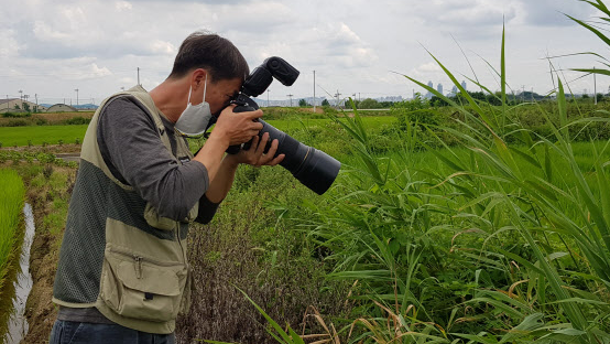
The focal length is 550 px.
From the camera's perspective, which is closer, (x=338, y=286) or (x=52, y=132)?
(x=338, y=286)

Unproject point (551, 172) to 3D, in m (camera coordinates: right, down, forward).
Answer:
(0.82, 0.00, 1.76)

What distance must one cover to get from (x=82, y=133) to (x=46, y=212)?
19889 mm

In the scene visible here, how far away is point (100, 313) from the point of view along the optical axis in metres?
1.75

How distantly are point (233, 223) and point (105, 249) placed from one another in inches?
112

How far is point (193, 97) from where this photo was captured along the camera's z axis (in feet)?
6.21

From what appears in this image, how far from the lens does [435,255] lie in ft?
7.77

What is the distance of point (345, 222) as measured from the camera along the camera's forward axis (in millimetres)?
2769

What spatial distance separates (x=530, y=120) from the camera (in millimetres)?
3210

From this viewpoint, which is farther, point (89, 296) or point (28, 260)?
point (28, 260)

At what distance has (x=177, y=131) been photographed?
1942mm

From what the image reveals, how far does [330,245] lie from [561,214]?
210cm

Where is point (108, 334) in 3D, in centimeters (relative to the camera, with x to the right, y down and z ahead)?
(-60, 50, 175)

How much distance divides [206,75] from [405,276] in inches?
47.0

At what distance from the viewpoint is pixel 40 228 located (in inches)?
308

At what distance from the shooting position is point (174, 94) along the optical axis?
189 centimetres

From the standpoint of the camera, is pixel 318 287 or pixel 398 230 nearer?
pixel 398 230

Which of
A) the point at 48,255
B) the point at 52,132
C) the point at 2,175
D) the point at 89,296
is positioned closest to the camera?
the point at 89,296

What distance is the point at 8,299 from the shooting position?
17.2 feet

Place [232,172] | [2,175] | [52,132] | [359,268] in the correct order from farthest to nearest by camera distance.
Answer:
[52,132] > [2,175] > [359,268] > [232,172]

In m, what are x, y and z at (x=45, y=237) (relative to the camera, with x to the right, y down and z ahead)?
(-3.27, 0.82, 7.21)

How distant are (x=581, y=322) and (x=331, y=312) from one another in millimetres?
1622

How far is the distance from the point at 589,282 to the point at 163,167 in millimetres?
1469
